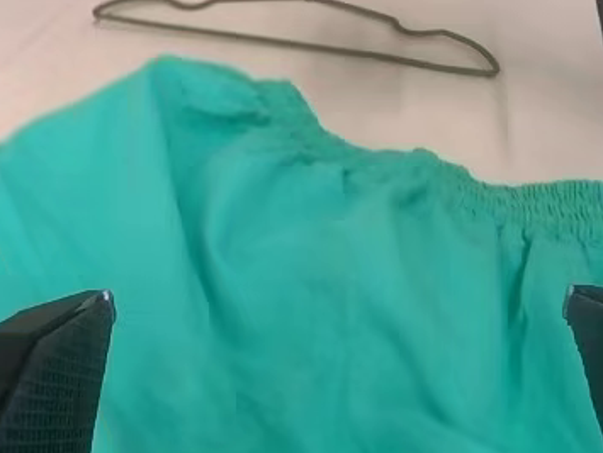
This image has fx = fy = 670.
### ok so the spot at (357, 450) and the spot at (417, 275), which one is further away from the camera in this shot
The spot at (417, 275).

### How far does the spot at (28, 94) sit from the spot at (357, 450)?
32.3 cm.

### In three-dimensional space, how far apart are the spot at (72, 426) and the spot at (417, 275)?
17.5 cm.

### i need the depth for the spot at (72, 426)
8.4 cm.

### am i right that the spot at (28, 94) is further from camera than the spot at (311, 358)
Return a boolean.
True

